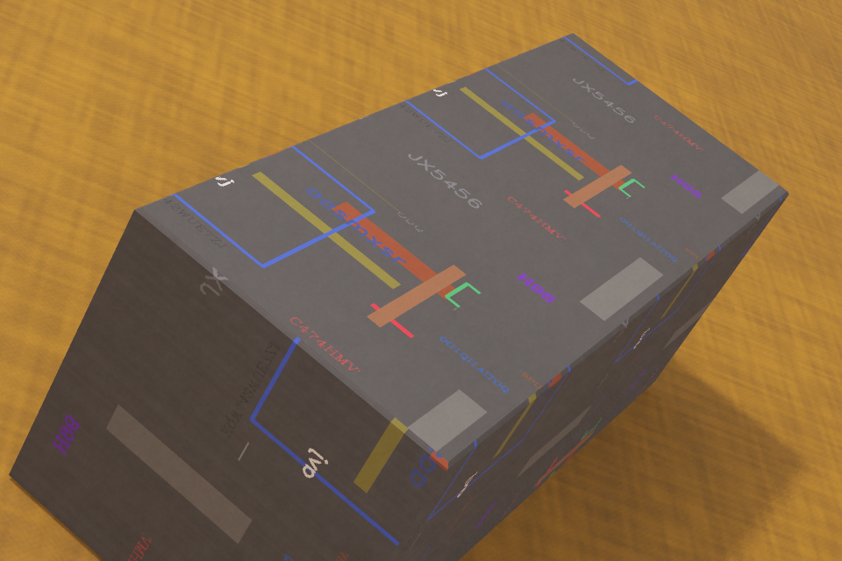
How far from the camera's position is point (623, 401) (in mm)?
466

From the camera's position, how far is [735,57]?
0.749m

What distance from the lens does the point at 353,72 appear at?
56.8 cm

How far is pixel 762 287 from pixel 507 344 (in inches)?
10.45

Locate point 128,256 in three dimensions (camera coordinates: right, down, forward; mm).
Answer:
(-54, -4, 321)

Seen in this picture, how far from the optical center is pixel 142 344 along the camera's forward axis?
325 millimetres

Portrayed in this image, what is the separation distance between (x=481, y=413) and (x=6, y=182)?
0.555 feet

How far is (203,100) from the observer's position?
0.508m

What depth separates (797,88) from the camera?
755mm

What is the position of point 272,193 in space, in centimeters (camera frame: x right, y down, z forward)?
(-2.9, -1.7, 34.2)

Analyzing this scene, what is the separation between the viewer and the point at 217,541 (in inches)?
13.00

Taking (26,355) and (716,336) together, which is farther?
(716,336)

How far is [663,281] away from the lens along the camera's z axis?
1.281 feet

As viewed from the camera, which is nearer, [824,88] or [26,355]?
[26,355]

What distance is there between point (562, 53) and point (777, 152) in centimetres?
24.3

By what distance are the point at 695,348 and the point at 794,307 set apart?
0.069m

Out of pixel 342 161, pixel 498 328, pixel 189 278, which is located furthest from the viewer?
pixel 342 161

